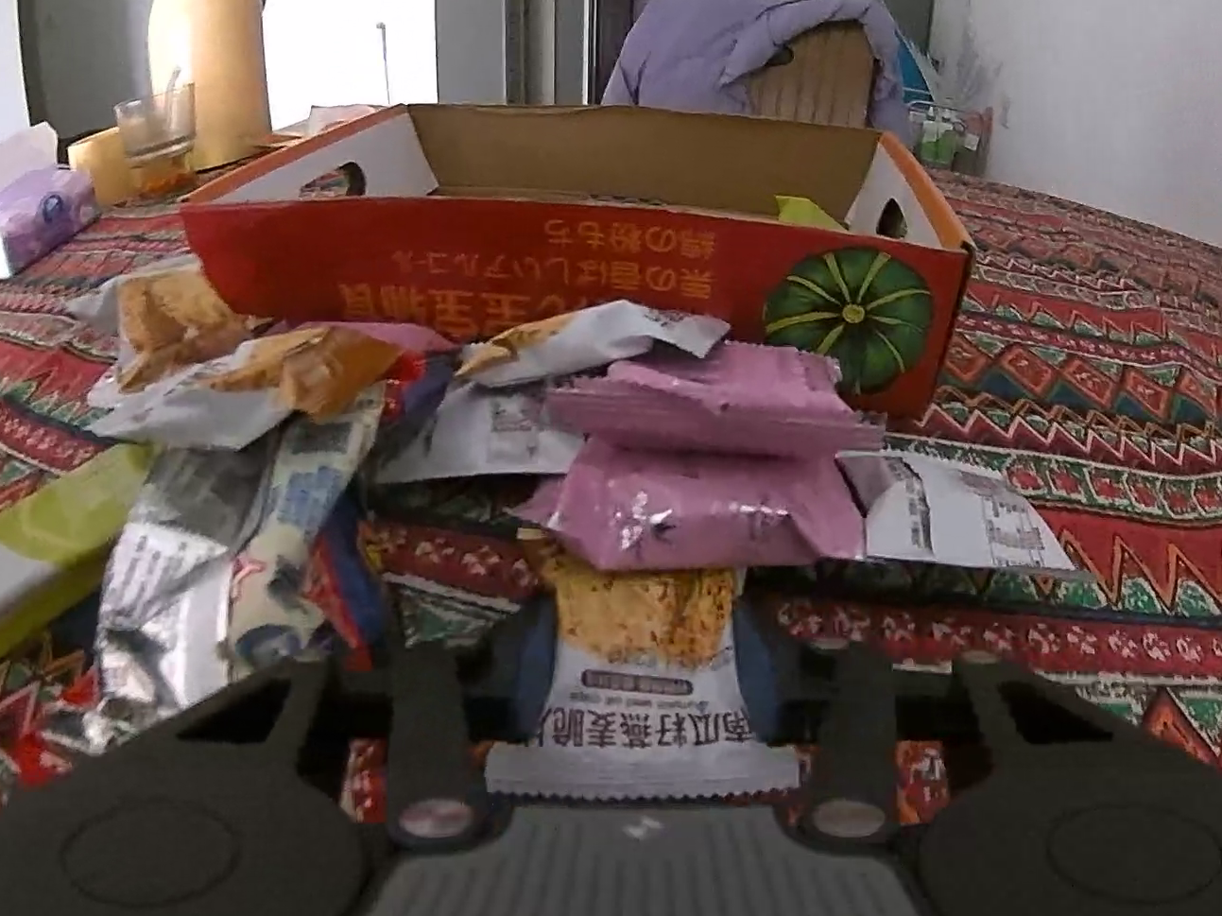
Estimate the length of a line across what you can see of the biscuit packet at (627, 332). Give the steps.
Actual span ≈ 7.7 cm
Endpoints: (463, 358), (719, 319)
Span in the image = √((719 − 463)² + (358 − 319)²) = 259 px
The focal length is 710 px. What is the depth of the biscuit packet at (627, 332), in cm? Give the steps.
Depth = focal length × actual span / span in the image = 710 × 7.7 / 259 = 21.1 cm
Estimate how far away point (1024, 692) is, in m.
0.076
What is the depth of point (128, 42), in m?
2.417
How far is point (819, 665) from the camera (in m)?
0.095
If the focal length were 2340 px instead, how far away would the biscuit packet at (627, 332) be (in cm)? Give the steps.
Depth = focal length × actual span / span in the image = 2340 × 7.7 / 259 = 69.6 cm
